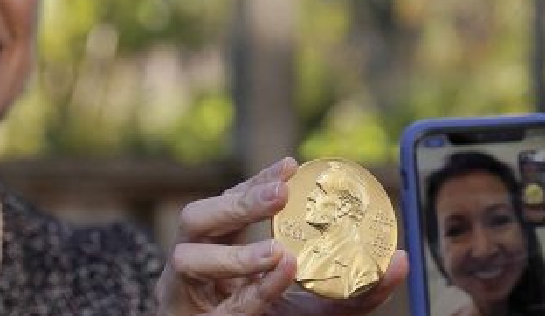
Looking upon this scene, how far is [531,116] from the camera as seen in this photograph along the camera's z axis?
62.1 inches

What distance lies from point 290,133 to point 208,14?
2.02ft

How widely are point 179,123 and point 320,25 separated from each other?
664 mm

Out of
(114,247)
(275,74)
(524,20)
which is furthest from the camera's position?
(524,20)

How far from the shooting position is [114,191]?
3.71 metres

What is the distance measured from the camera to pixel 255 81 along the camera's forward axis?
12.4ft

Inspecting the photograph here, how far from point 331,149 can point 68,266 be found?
205 centimetres

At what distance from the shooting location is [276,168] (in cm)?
160

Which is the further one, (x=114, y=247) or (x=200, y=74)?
(x=200, y=74)

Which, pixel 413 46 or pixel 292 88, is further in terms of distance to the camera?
pixel 413 46

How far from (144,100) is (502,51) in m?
1.21

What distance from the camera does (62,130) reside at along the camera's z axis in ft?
13.2

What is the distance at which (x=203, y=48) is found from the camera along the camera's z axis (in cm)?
431

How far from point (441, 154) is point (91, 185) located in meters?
2.18

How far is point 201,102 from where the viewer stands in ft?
13.9

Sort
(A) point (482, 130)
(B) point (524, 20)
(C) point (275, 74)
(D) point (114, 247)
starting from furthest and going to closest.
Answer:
(B) point (524, 20), (C) point (275, 74), (D) point (114, 247), (A) point (482, 130)

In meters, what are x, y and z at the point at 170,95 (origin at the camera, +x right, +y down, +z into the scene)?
(-0.25, -0.15, 4.23)

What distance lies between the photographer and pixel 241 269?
1601 mm

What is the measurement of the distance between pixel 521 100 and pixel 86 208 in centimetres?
151

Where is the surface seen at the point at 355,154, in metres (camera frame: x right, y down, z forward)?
(0.21, -0.01, 4.52)

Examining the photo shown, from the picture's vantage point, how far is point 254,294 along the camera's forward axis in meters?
1.62

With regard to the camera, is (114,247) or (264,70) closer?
(114,247)

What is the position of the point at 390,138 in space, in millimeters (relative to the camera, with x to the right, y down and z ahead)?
(311, -51, 4620)
